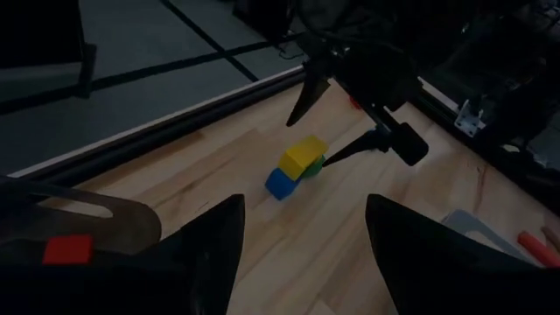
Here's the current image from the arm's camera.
How far should I advance the hand so its fingertips are level with the yellow block near <302, 154>?
A: 0.134 metres B: 0.225 metres
B: 0.225 metres
Determine if the end effector, advanced 0.2 metres along its pointing direction, would still be short of the red block near <68, 250>.
A: No B: Yes
A: No
Does the hand's line of travel pass the blue cube at a distance of 0.05 metres or less?
A: Yes B: No
B: No
Would you say the end effector should go up or down, in its camera view, to point directly at the red block near <68, 250>?
A: up B: down
B: down
How far past the fingertips, in the pointing direction, is the blue cube?
A: 0.110 metres B: 0.219 metres
B: 0.219 metres
Lateral offset direction of the red block near <68, 250> relative to the TCP: left or right?
A: left B: right
A: left
